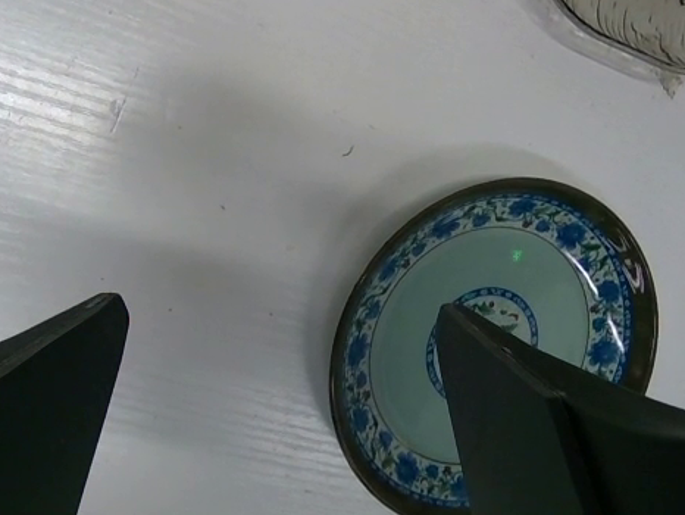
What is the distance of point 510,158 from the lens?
241mm

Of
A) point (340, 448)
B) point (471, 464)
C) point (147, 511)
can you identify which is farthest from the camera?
point (340, 448)

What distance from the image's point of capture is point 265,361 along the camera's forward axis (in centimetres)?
22.4

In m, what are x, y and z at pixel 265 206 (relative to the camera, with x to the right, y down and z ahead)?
(-0.029, -0.019, 0.212)

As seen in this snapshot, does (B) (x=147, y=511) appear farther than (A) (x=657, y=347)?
No

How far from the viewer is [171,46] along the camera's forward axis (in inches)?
7.52

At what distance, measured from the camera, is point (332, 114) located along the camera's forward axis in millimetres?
214

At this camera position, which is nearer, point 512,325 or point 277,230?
point 277,230

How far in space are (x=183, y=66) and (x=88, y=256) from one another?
0.07 m

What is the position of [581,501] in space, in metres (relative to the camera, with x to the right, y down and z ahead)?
(0.030, 0.031, 0.076)

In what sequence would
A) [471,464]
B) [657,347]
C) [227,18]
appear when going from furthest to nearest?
[657,347], [227,18], [471,464]

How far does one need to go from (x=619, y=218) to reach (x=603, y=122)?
0.141ft

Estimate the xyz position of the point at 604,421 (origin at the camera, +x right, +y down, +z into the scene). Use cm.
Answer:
(3.3, 2.0, 7.4)

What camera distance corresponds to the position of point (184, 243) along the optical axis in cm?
20.5

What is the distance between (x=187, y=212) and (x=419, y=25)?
0.366ft

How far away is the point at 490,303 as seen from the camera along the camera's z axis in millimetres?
249

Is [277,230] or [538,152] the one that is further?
[538,152]

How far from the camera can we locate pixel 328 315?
0.23 meters

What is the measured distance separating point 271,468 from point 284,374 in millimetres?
40

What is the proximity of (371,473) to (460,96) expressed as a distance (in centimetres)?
15.3

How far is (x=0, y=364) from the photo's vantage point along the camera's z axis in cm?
9.3

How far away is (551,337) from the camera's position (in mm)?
262
